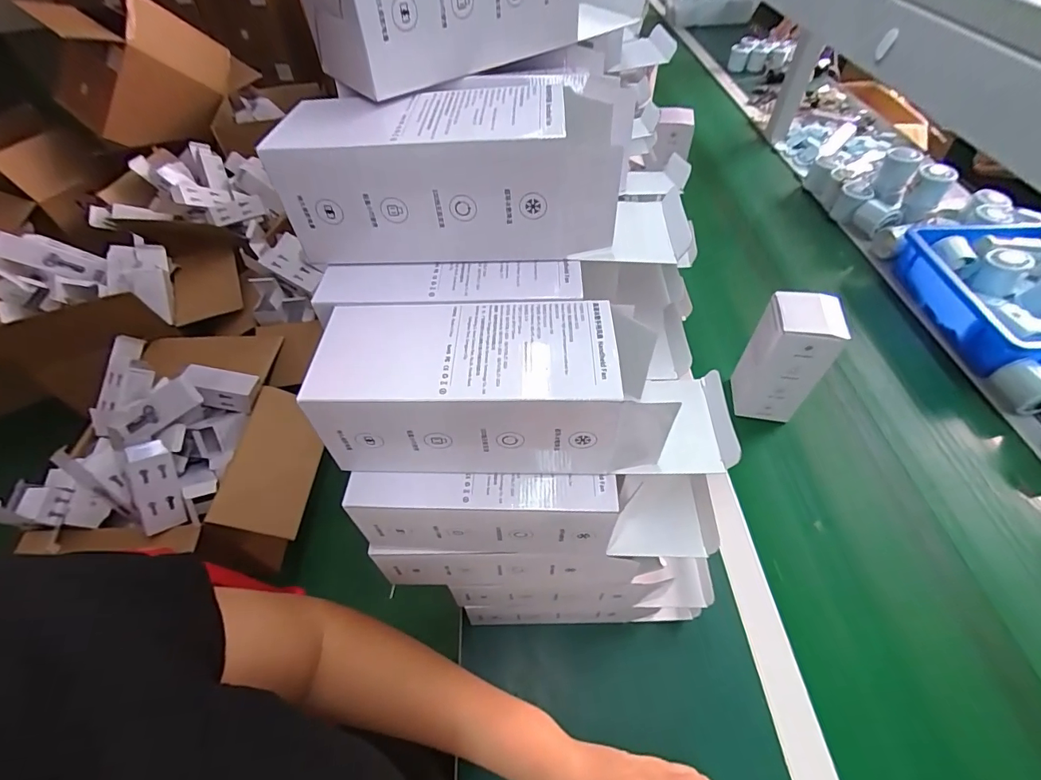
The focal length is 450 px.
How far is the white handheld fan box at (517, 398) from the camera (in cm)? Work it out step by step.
Edge pixels: (296, 398), (724, 398)
True size ≈ 25.1 cm
Apparent size = 724 − 296 = 428 px
Distance from the camera = focal length × true size / apparent size = 450 × 25.1 / 428 = 26.4 cm
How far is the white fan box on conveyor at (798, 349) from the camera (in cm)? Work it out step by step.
Edge pixels: (822, 293), (758, 419)
True size ≈ 18.3 cm
Apparent size = √((822 − 758)² + (419 − 293)²) = 141 px
Distance from the camera = focal length × true size / apparent size = 450 × 18.3 / 141 = 58.4 cm
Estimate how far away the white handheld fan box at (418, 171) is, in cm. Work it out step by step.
Edge pixels: (259, 157), (624, 151)
True size ≈ 22.3 cm
Apparent size = √((624 − 259)² + (157 − 151)²) = 365 px
Distance from the camera = focal length × true size / apparent size = 450 × 22.3 / 365 = 27.5 cm
